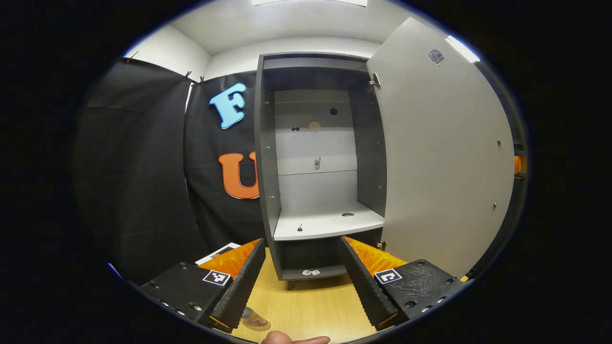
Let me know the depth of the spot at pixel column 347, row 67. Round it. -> 35 cm
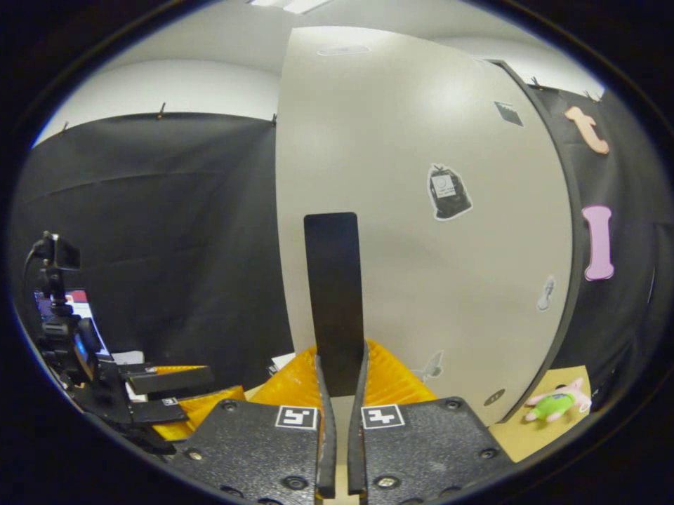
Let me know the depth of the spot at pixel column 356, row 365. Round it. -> 11 cm
